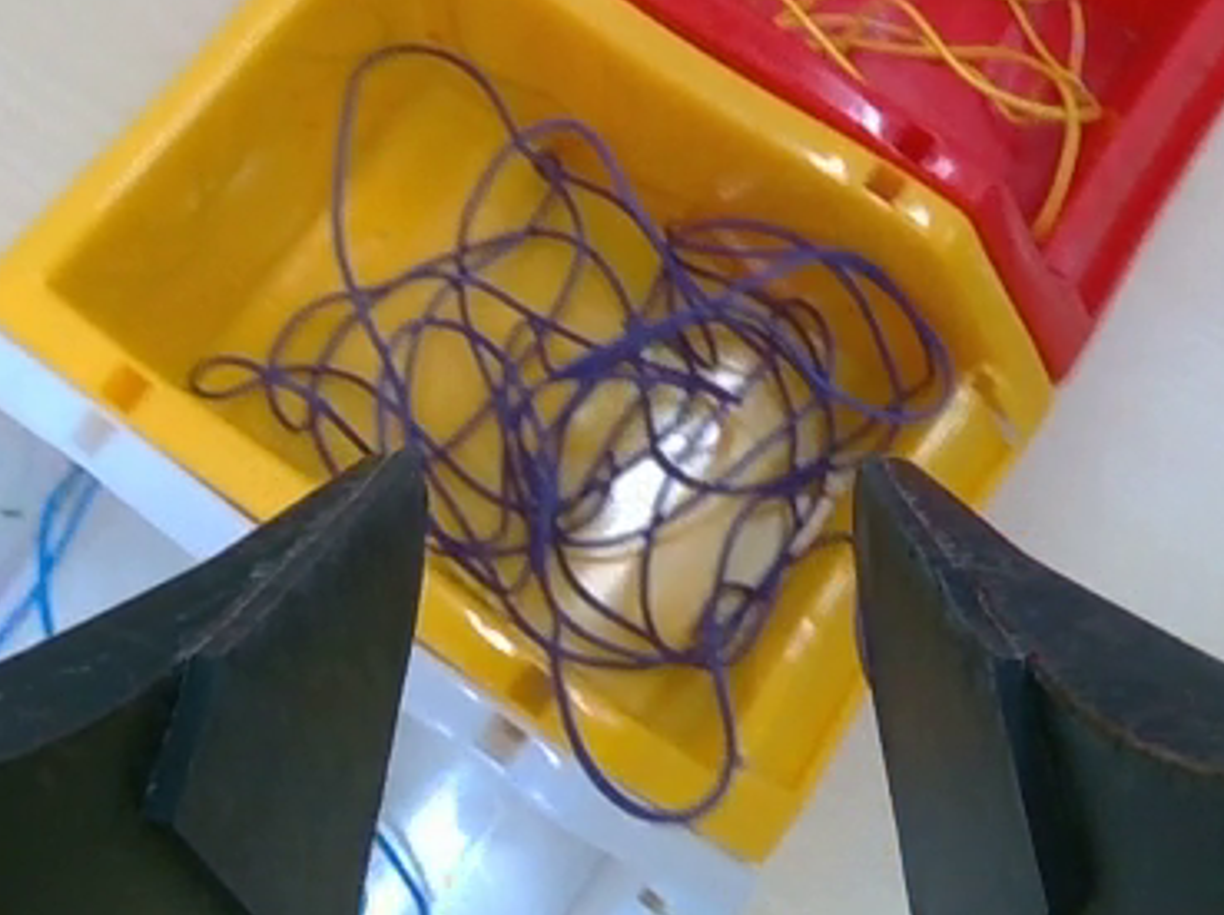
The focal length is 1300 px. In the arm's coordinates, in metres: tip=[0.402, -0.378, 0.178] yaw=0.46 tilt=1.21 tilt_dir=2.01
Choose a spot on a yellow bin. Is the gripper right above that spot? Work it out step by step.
Yellow bin: at (187, 243)
Going straight down, the gripper lands at: (624, 621)
Offset right in the picture ≈ -0.089 m
Offset up in the picture ≈ 0.069 m
Picture right, in the arm's axes = (cos(yaw), sin(yaw)) = (cos(0.46), sin(0.46)) = (0.896, 0.444)
Picture up, in the arm's axes = (-sin(yaw), cos(yaw)) = (-0.444, 0.896)
Move = offset right · picture right + offset up · picture up = -0.089 · (0.896, 0.444) + 0.069 · (-0.444, 0.896) = (-0.110, 0.022) m
Target = tip + move = (0.402, -0.378) + (-0.110, 0.022) = (0.292, -0.356) m
Length of the move = √((-0.110)² + 0.022²) = 0.112 m
Lined up (within 0.02 m)? 0.112 ≥ 0.02, so no
